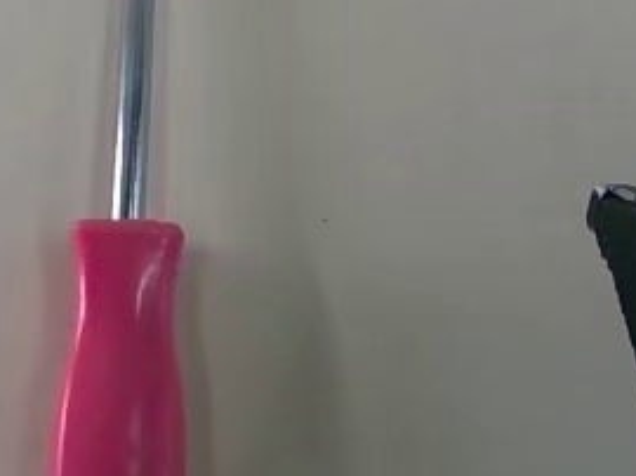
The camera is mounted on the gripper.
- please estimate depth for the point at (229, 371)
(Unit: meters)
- About 0.154 meters
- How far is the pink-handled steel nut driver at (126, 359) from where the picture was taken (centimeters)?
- About 13.9 centimeters
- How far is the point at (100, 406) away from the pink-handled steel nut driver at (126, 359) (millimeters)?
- About 8 millimeters
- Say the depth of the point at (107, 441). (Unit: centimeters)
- About 13.6 centimeters
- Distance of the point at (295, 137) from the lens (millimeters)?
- About 163 millimeters
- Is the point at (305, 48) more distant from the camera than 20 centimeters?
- No
